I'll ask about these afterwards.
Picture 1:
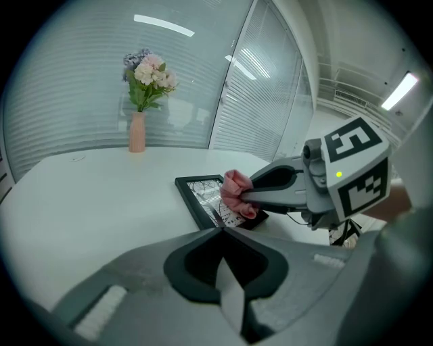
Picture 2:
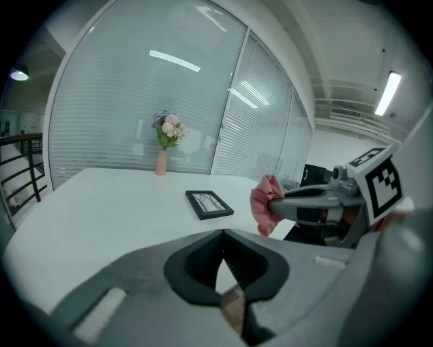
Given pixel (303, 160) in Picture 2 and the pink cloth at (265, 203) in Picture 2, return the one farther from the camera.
pixel (303, 160) in Picture 2
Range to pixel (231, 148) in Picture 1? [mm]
686
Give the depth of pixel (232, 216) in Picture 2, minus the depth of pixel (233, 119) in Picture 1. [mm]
-277
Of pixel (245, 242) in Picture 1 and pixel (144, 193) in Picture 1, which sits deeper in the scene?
pixel (144, 193) in Picture 1
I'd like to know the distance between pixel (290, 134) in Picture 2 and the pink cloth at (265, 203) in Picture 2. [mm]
1756
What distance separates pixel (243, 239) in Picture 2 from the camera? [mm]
79
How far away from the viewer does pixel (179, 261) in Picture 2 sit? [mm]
47
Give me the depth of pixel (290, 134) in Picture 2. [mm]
1359
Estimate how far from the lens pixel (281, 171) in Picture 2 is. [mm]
1479
